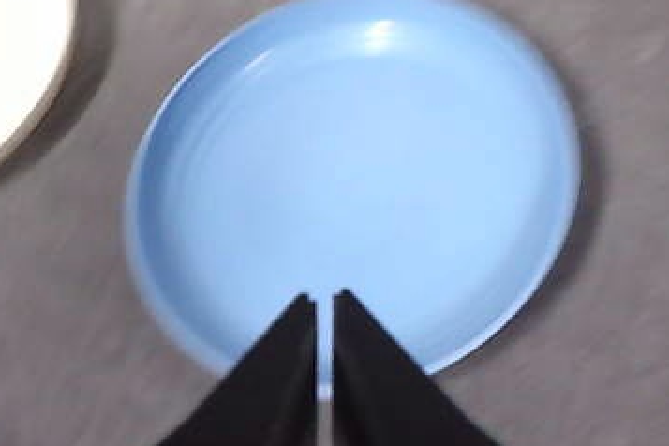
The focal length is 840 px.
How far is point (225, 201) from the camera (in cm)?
39.7
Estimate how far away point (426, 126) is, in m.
0.39
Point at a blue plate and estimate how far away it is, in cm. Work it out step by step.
Location: (370, 143)
Edge pixels: (128, 236), (576, 137)
Span in the image = sqrt((576 - 128)^2 + (236 - 137)^2) = 459 px
Real span: about 19.9 cm
Distance = focal length * real span / span in the image = 840 * 19.9 / 459 = 36.4 cm
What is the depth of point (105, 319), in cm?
38.9
